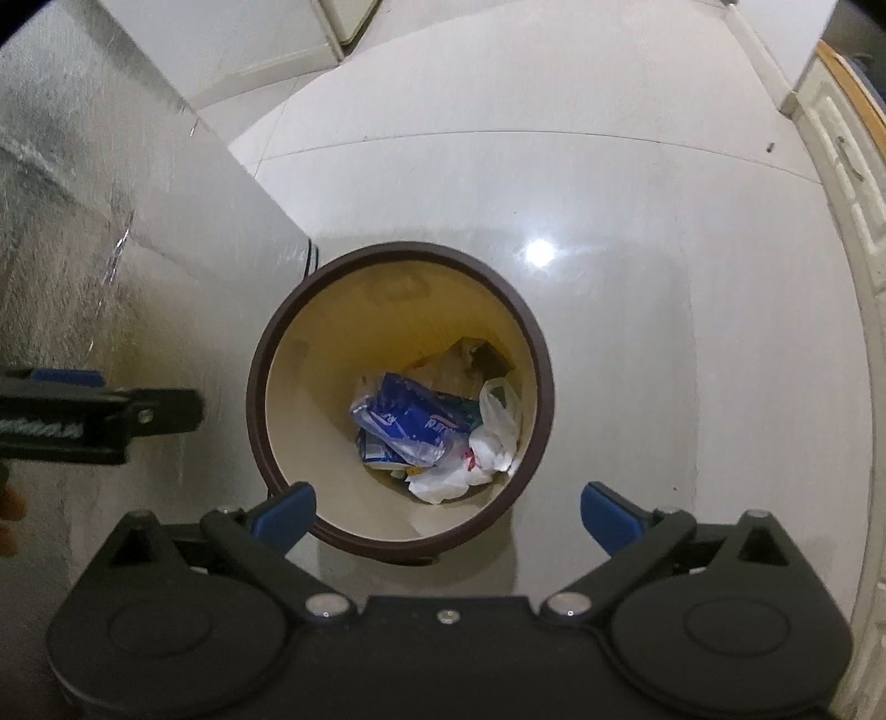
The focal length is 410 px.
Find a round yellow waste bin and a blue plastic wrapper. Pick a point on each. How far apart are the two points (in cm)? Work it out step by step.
Round yellow waste bin: at (386, 306), depth ~ 40.4 cm
Blue plastic wrapper: at (395, 409), depth ~ 45.4 cm
Gap in the image plane ~ 10.6 cm
Depth gap = 45.4 - 40.4 = 5.0 cm
Distance = sqrt(gap in the image plane**2 + depth gap**2) = sqrt(10.6**2 + 5.0**2) = 11.7 cm
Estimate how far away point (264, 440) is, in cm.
31.9
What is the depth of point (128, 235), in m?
0.252
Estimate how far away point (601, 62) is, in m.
0.646
